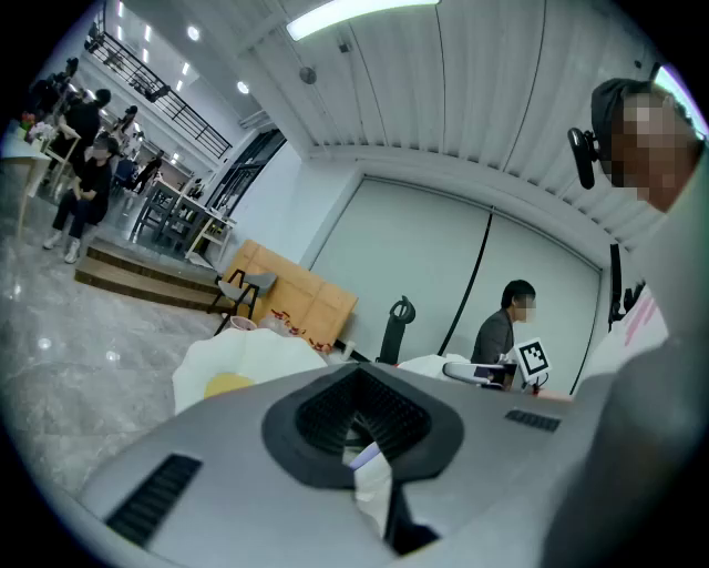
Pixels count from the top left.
In the real scene, the surface at (468, 192) and the seat at (239, 373) are separated by 261 cm, point to point.
Comparing how far the surface at (367, 281) and the seat at (239, 373) are from the camera, the farther is the surface at (367, 281).
The straight-line distance between the surface at (367, 281) and the surface at (391, 350) is 91 cm.
The surface at (494, 199) lies at roughly 138 cm from the camera.
The Euclidean distance from the surface at (306, 255) to the surface at (494, 199) measures 223 cm.
The estimated depth of the surface at (306, 255) from the camera is 190 cm.
